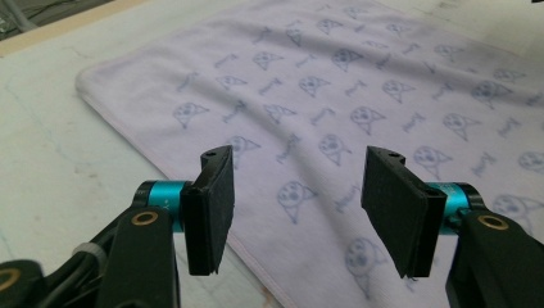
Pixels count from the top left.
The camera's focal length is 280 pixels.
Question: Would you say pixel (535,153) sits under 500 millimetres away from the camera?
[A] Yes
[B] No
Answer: A

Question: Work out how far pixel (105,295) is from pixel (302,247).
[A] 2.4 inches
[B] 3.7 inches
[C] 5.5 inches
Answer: C

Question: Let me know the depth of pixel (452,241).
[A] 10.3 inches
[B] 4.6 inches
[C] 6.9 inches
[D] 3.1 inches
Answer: C

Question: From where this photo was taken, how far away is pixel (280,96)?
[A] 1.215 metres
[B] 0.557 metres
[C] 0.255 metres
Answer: C

